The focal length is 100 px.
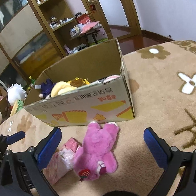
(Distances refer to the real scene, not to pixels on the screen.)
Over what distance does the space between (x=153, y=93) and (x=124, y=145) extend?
12.4cm

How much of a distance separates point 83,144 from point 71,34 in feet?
4.04

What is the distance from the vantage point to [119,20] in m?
1.36

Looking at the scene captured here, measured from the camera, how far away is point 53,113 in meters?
0.18

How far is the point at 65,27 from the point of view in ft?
3.27

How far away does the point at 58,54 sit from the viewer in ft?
3.70

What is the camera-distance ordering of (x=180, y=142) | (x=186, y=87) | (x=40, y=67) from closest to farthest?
(x=180, y=142) < (x=186, y=87) < (x=40, y=67)

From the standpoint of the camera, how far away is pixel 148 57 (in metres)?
0.26

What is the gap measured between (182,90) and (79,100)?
21.3 cm

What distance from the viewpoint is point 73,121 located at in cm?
20.3

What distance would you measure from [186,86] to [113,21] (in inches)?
72.41

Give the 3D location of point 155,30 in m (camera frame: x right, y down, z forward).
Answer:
(0.979, -1.198, 1.198)

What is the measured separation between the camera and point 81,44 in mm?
1230

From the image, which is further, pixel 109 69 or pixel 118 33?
pixel 118 33

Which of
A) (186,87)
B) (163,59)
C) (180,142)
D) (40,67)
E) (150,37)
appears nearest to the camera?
(180,142)

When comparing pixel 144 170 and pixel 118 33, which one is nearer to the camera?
pixel 144 170

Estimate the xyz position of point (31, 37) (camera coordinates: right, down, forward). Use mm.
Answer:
(-803, -723, 799)

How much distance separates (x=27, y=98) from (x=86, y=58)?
0.606 feet

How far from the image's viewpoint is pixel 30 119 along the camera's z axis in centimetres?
32.9

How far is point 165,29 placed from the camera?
944 millimetres

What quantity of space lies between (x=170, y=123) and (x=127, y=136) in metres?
0.08

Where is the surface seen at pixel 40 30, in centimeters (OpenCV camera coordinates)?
(-68.1, -78.7, 78.0)

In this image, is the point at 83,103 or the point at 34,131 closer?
the point at 83,103
